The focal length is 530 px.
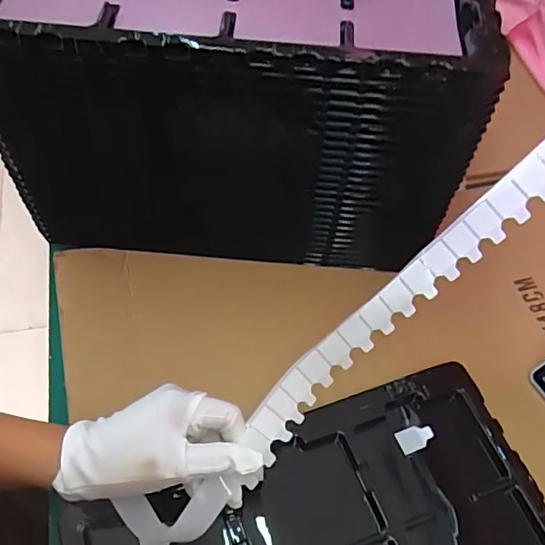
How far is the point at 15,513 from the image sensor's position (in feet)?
1.285

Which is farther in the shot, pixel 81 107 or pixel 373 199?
pixel 373 199

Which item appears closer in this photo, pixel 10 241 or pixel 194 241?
pixel 194 241

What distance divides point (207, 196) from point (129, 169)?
0.076m

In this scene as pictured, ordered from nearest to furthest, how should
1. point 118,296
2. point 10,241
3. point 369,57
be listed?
point 369,57, point 118,296, point 10,241

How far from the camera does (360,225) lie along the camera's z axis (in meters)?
0.476

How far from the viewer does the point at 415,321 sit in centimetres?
40.1

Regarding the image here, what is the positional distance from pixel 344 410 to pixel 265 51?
0.858 ft

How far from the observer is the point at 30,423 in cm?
36.4

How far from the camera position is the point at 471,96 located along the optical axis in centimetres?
37.3

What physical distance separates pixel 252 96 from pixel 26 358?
1.096 meters

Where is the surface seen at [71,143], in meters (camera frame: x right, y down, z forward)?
(-0.159, -0.098, 0.435)

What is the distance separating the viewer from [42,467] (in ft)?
1.093

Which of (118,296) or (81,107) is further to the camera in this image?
(118,296)

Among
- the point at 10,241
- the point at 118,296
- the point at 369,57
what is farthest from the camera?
the point at 10,241

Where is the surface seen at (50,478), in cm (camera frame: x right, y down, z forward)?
(-14.6, 13.5, 33.1)

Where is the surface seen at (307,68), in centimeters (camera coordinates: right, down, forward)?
(2.2, -12.7, 36.3)

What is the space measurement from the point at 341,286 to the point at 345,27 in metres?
0.223

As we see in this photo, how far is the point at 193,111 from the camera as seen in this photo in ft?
1.354

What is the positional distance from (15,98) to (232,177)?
180 mm

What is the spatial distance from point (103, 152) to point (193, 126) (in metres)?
0.079

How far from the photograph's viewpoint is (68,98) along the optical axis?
0.391m

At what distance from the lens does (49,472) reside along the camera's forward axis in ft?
1.086
